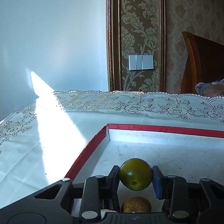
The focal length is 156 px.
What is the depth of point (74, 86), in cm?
75.5
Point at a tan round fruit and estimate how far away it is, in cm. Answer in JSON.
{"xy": [136, 204], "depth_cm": 14.1}
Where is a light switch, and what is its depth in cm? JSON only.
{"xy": [140, 62], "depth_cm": 82.9}
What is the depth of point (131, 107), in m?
0.44
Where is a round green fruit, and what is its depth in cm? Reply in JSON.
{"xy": [135, 174], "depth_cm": 13.3}
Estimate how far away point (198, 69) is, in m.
1.02
